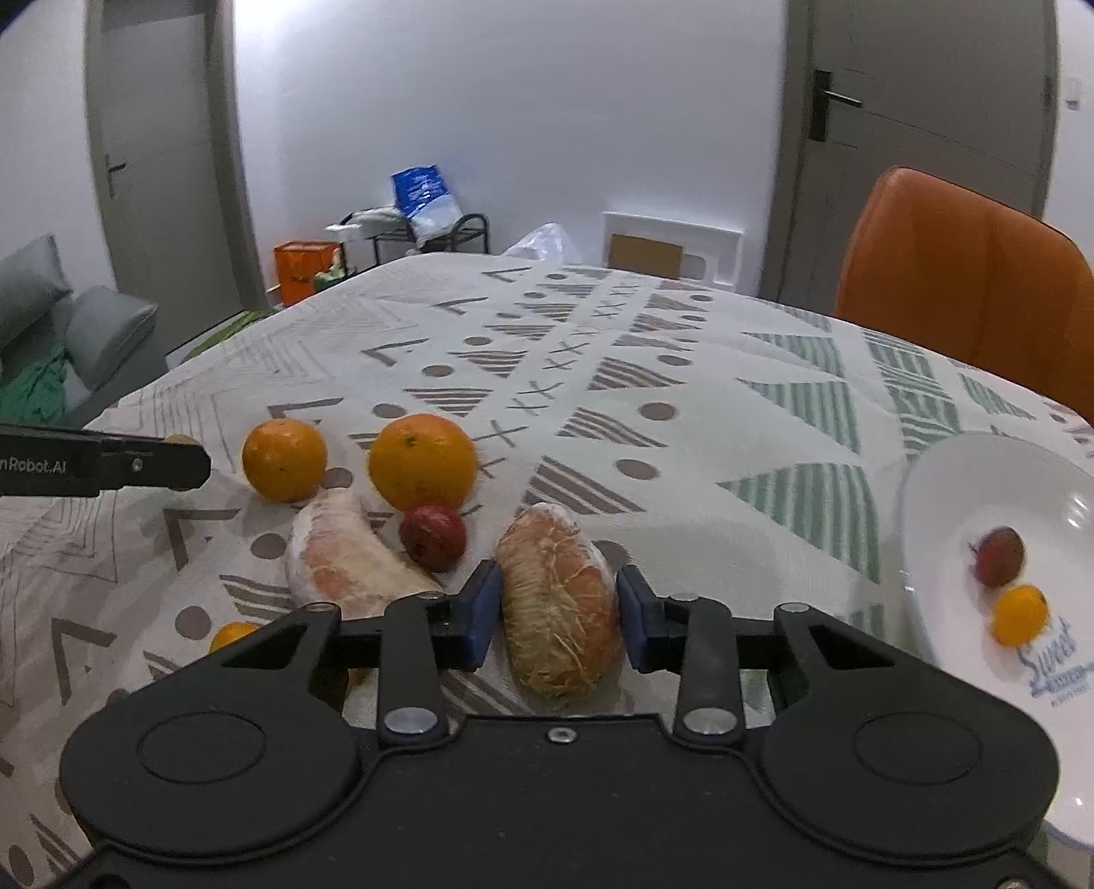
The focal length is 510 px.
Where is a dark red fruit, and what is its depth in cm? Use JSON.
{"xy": [431, 532], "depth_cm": 16.8}
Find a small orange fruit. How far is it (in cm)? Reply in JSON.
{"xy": [282, 452], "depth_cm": 18.7}
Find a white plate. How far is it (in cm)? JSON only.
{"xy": [970, 485], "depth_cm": 17.2}
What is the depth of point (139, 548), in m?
0.169
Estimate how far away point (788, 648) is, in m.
0.075
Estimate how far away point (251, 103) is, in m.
1.743
